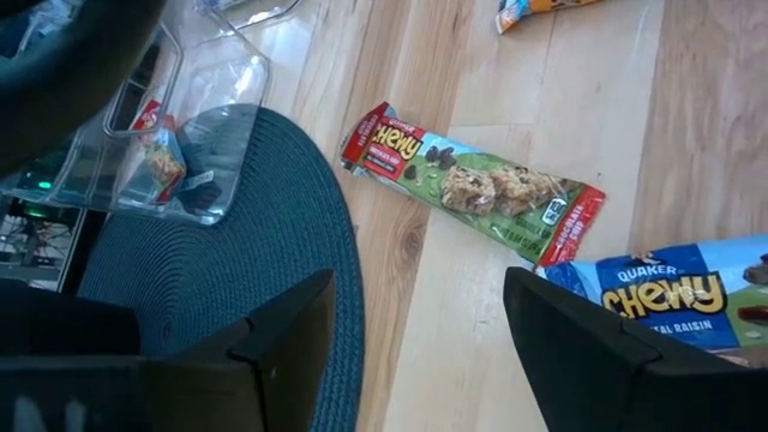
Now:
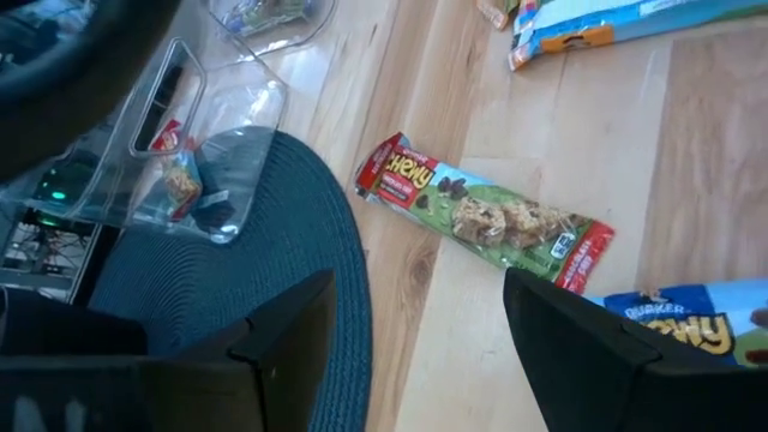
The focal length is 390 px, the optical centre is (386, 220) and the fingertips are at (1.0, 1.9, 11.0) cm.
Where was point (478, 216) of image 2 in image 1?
[467, 185]
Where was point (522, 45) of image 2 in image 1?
[509, 6]
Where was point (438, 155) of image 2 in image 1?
[425, 124]
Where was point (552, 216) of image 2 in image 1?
[542, 182]
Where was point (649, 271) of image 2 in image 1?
[642, 234]
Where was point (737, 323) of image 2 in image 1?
[730, 281]
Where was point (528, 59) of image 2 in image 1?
[516, 20]
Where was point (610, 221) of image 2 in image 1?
[601, 185]
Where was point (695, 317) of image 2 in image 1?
[688, 277]
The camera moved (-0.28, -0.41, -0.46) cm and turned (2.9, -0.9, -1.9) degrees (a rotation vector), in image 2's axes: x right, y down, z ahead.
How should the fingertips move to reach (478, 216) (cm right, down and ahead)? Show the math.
In image 1: (467, 185)
Lens distortion: small
With the camera's turn undone = (467, 185) rotated by (-2.9, 0.9, 1.9) degrees = (474, 208)
Shift in y = 208 − 216 = -8 px, too small to triangulate
Estimated depth ≈ 17.9 cm
Right of the camera = (x − centre x) × depth ÷ focal length = (478 − 386) × 17.9 ÷ 390 = 4.2 cm
Down from the camera = (y − centre y) × depth ÷ focal length = (216 − 220) × 17.9 ÷ 390 = -0.2 cm
From the fingertips = (right, down, depth) − fingertips = (4.2, -0.2, 17.9) − (1.0, 1.9, 11.0) = (3.2, -2.1, 6.9) cm
Between the fingers? no
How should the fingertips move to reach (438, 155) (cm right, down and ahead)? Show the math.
In image 1: (425, 124)
Lens distortion: small
With the camera's turn undone = (425, 124) rotated by (-2.9, 0.9, 1.9) degrees = (434, 146)
Shift in y = 146 − 155 = -9 px, too small to triangulate
Estimated depth ≈ 22.0 cm
Right of the camera = (x − centre x) × depth ÷ focal length = (438 − 386) × 22.0 ÷ 390 = 2.9 cm
Down from the camera = (y − centre y) × depth ÷ focal length = (155 − 220) × 22.0 ÷ 390 = -3.7 cm
From the fingertips = (right, down, depth) − fingertips = (2.9, -3.7, 22.0) − (1.0, 1.9, 11.0) = (1.9, -5.6, 11.0) cm
Between the fingers? no
